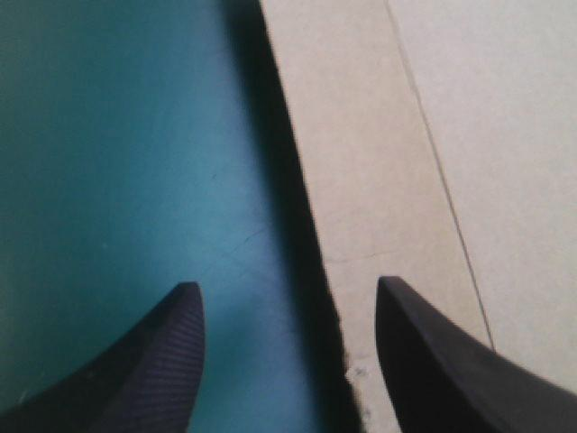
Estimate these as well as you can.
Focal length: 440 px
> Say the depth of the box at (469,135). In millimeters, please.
In camera coordinates, the box at (469,135) has a depth of 257 millimeters.
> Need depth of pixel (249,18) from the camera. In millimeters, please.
The distance from the camera to pixel (249,18) is 233 millimeters.
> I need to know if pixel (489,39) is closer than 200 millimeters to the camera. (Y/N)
N
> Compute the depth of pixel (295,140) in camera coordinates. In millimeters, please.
Pixel (295,140) lies at roughly 225 millimeters from the camera.
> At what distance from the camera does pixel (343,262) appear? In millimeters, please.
From the viewpoint of this photo, pixel (343,262) is 215 millimeters away.
